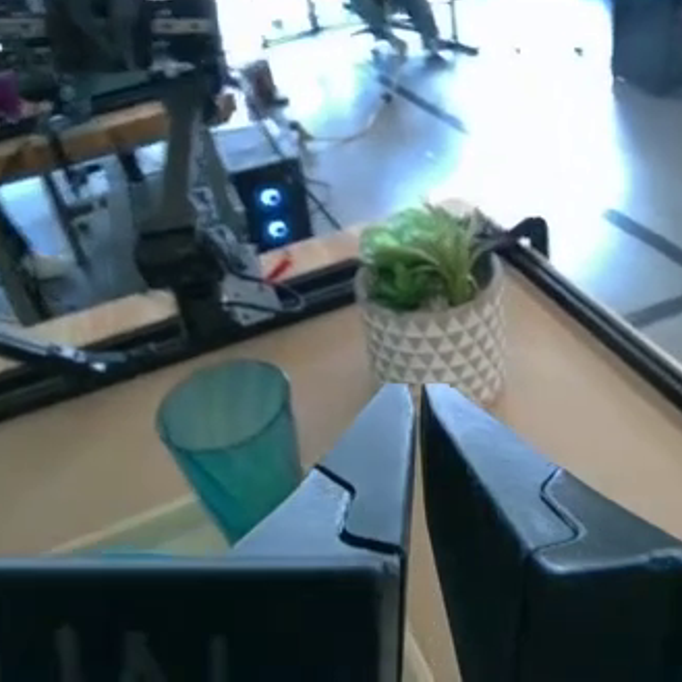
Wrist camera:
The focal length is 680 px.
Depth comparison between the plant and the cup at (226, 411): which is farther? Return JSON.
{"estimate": "plant"}
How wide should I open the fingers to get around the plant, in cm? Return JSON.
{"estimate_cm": 10.9}
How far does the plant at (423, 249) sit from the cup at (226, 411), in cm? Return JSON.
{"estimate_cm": 23.0}
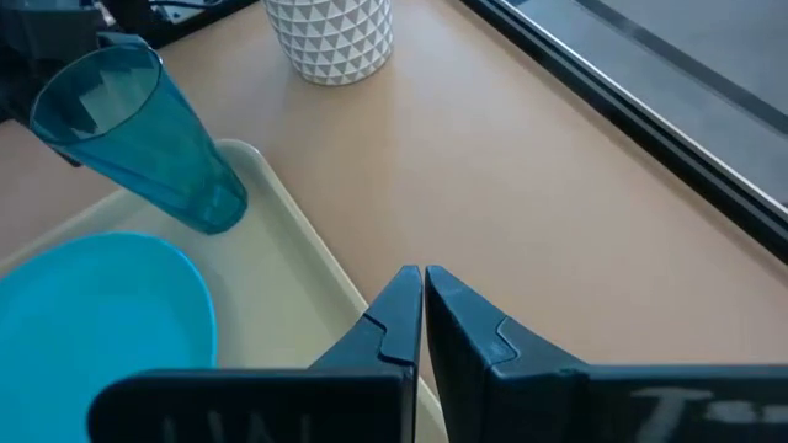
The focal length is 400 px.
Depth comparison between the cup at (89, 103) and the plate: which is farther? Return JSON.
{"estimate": "plate"}
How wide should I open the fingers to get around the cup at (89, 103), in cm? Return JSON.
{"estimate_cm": 8.0}
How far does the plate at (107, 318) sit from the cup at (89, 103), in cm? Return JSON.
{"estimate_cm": 19.2}
